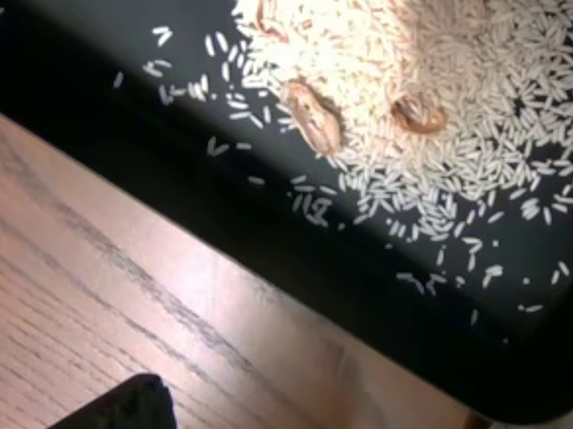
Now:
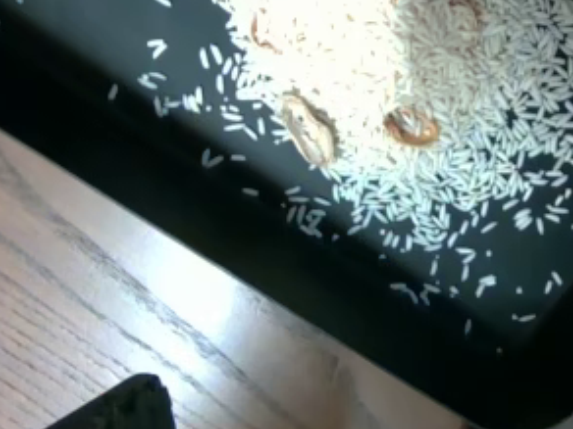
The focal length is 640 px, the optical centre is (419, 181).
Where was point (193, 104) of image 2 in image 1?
[198, 92]
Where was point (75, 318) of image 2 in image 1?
[81, 307]
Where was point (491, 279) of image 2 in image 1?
[497, 269]
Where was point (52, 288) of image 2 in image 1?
[57, 277]
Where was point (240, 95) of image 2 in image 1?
[246, 82]
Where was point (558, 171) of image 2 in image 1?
[565, 160]
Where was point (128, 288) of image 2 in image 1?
[134, 277]
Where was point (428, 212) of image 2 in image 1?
[435, 201]
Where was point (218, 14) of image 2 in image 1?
[224, 1]
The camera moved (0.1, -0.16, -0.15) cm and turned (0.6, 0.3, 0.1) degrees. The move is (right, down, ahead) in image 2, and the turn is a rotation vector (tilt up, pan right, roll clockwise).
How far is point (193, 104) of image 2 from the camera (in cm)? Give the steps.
Same point in image 1: (198, 92)
Lens distortion: small
Corrected for the turn = (198, 92) rotated by (-0.6, -0.3, -0.1) degrees = (194, 99)
Disparity in y = 99 - 104 = -5 px, too small to triangulate
Estimated depth ≈ 21.8 cm
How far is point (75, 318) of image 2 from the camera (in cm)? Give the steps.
Same point in image 1: (81, 307)
Lens distortion: small
Corrected for the turn = (81, 307) rotated by (-0.6, -0.3, -0.1) degrees = (76, 315)
Disparity in y = 315 - 318 = -3 px, too small to triangulate
Estimated depth ≈ 23.9 cm
